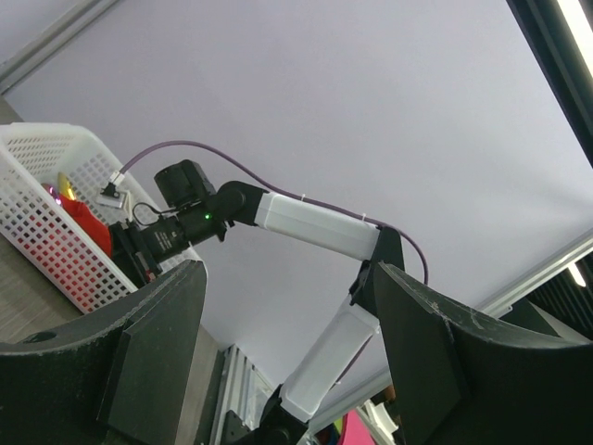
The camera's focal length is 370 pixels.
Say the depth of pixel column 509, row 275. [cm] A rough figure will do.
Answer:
Approximately 88 cm
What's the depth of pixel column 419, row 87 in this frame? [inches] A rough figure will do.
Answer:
Approximately 30 in
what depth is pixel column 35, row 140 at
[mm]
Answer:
Approximately 511 mm
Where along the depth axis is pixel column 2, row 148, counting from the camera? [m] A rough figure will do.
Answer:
Approximately 0.42 m
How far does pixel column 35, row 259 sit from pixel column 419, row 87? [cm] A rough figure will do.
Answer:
Approximately 74 cm
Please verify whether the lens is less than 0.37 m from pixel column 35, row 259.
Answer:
Nope
